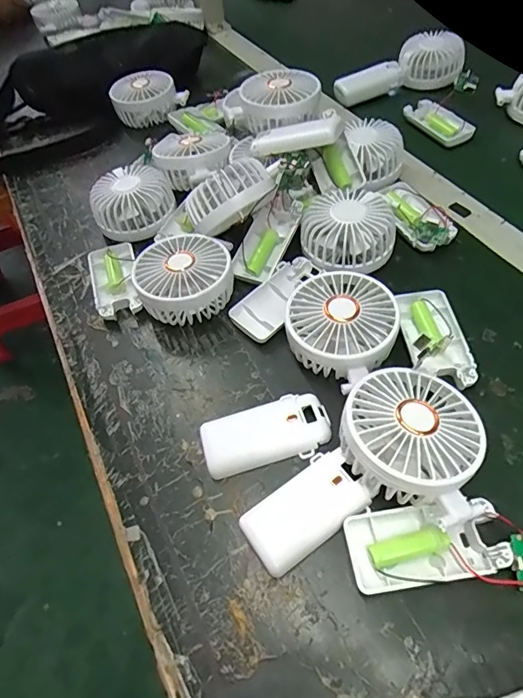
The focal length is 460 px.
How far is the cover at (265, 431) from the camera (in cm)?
33.8
